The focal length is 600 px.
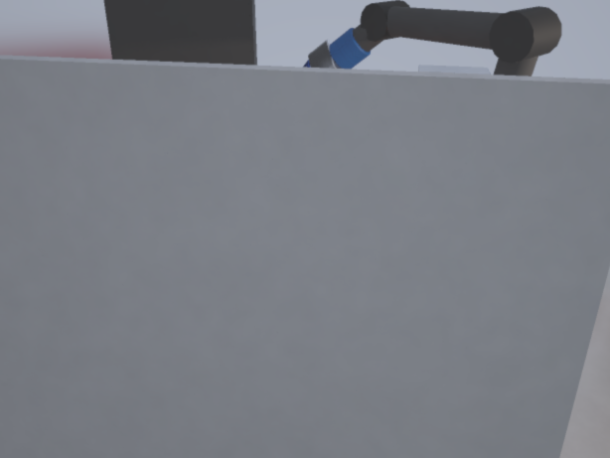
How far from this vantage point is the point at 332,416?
0.94 m

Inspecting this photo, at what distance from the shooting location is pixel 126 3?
1222 mm

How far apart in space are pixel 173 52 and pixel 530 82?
0.84 m

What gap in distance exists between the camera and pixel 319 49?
1309 mm

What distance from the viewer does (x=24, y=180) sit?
81.7 cm

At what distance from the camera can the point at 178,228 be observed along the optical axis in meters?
0.82

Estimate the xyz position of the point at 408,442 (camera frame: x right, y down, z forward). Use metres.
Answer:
(0.162, 0.333, 0.946)

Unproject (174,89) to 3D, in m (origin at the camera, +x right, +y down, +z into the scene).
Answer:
(-0.157, -0.168, 0.725)

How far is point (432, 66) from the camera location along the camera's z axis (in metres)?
2.72

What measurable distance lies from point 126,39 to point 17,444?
0.80 m

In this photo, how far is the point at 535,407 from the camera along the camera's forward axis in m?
0.88

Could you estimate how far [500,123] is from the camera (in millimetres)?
687

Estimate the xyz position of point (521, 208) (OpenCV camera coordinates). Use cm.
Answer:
(26.7, -2.6, 73.3)

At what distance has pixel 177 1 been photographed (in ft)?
4.02
